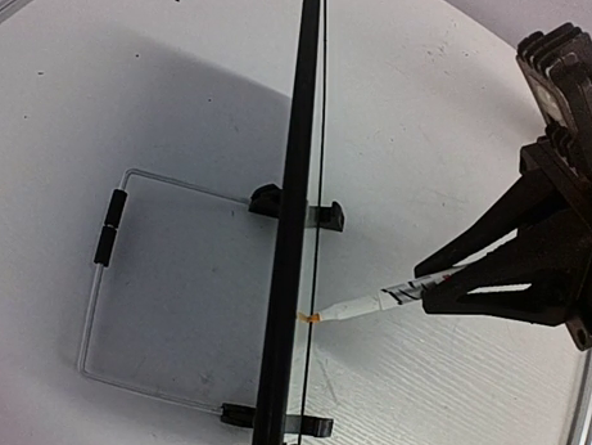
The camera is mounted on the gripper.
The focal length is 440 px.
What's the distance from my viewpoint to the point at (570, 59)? Its depth is about 4.7 inches.
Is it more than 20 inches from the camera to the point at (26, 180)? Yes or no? no
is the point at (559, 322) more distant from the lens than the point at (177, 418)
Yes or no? no
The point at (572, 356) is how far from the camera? The point at (572, 356) sits about 14.3 inches away.
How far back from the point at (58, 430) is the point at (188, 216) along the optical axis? Just about 3.5 inches.
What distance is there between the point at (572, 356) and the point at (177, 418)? ~14.5 inches
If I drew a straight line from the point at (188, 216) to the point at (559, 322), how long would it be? Around 10.1 inches.
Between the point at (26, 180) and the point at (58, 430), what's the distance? It's about 7.5 inches.
